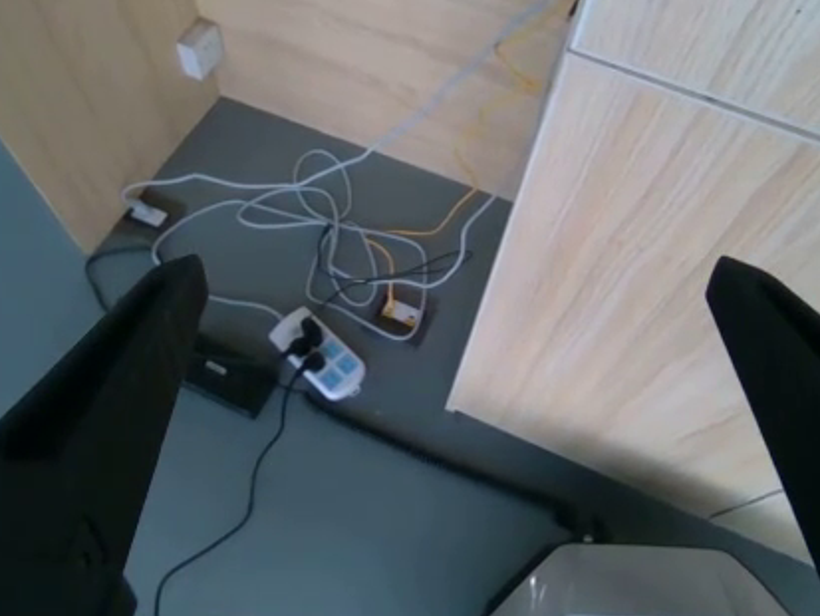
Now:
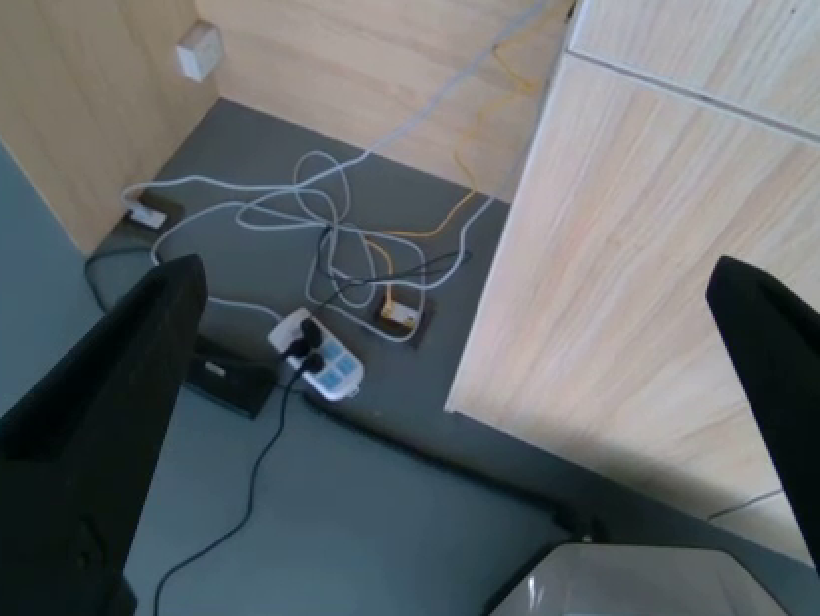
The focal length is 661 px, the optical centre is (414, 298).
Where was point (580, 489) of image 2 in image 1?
[582, 489]
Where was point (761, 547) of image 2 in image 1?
[761, 546]
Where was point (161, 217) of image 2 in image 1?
[162, 216]
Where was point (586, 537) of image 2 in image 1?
[587, 537]
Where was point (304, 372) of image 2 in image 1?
[305, 371]
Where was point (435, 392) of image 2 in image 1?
[437, 391]
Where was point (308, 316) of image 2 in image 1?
[309, 315]
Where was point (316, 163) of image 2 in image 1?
[317, 162]
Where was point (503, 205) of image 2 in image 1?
[505, 204]
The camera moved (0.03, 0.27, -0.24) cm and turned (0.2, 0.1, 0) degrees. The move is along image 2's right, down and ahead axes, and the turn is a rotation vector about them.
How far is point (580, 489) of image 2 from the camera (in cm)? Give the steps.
In image 1: (582, 489)
Lens distortion: small
With the camera's turn undone = (582, 489) rotated by (-0.2, -0.1, 0) degrees = (581, 491)
Parallax in y = 491 − 489 = 2 px, too small to triangulate
Estimated depth ≈ 99.1 cm
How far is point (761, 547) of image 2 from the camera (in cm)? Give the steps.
In image 1: (761, 546)
Lens distortion: small
With the camera's turn undone = (761, 546) rotated by (-0.2, -0.1, 0) degrees = (760, 548)
Parallax in x = 760 − 761 = -1 px, too small to triangulate
Estimated depth ≈ 96.6 cm
